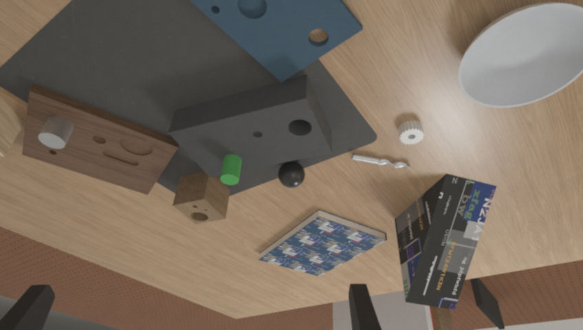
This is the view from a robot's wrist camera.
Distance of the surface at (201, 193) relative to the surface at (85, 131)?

roughly 7.0 inches

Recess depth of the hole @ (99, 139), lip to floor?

roughly 0.2 inches

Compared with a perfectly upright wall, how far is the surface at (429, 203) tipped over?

roughly 0°

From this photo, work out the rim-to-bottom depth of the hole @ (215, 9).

roughly 0.2 inches

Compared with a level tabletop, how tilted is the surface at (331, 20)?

roughly 0°

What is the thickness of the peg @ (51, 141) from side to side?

roughly 1.2 inches

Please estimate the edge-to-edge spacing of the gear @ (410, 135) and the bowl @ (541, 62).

roughly 3.1 inches

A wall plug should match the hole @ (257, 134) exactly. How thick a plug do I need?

roughly 0.5 inches

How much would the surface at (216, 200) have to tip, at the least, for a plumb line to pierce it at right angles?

roughly 90°

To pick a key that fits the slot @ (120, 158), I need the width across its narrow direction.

roughly 0.6 inches

